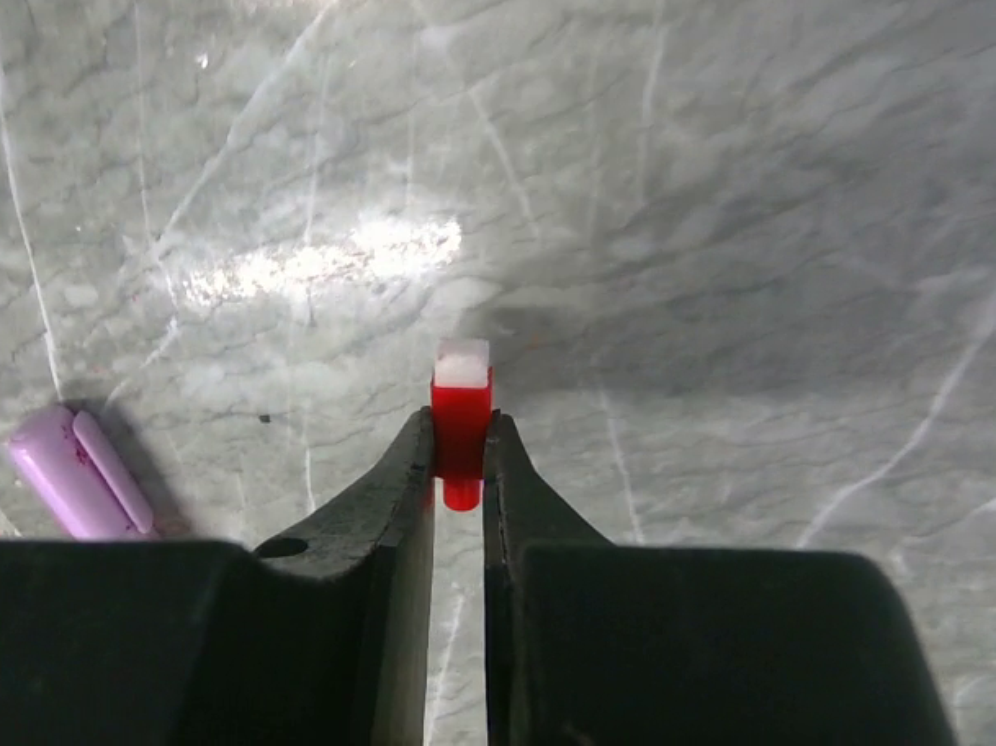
How far away is the pink-tipped marker seen at column 59, row 450 from the hand's fingertips in mm? Format: JSON
Answer: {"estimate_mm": 114}
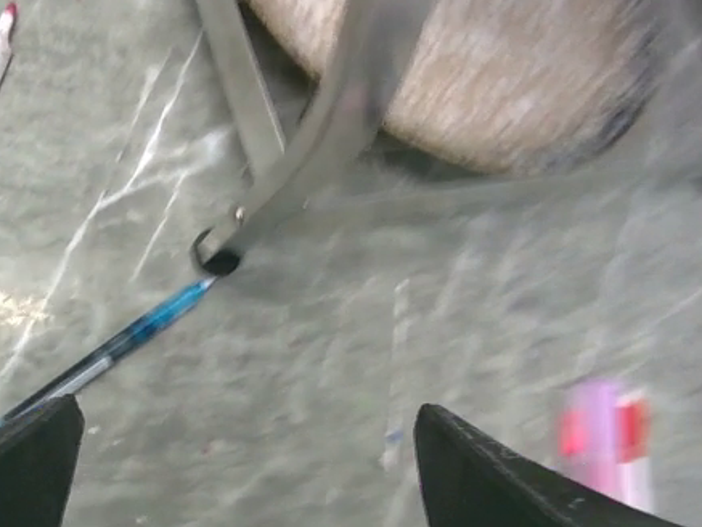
How far away is the blue pen from the hand's fingertips in mm? Format: JSON
Answer: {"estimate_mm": 147}
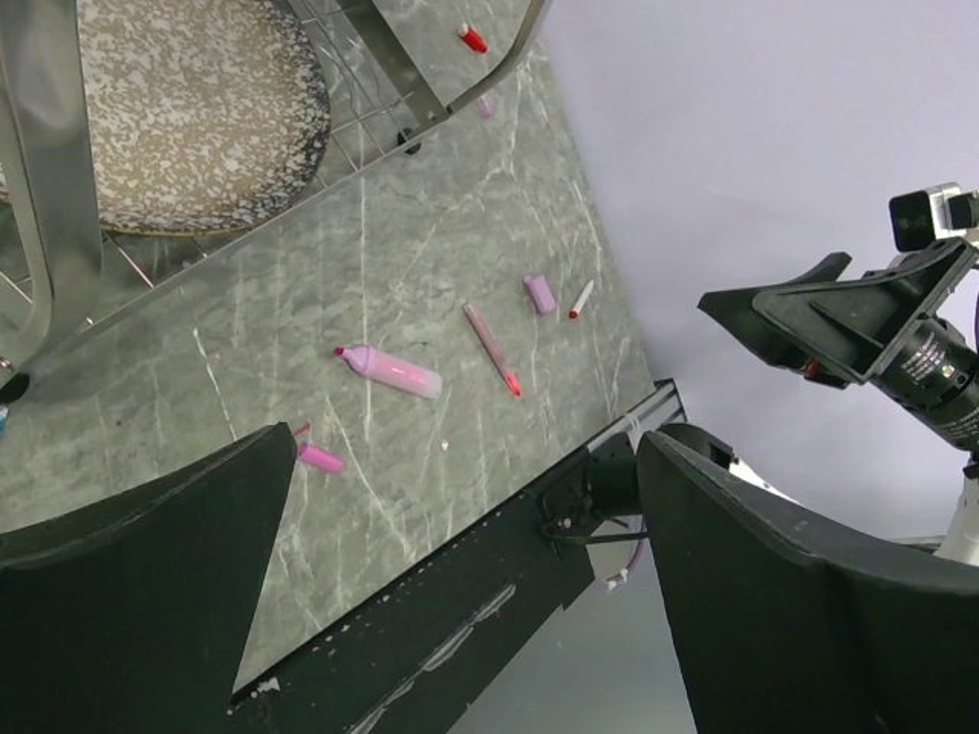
How far away is the pink pen seen at column 383, row 367 from the hand's fingertips in mm? Format: JSON
Answer: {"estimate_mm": 327}
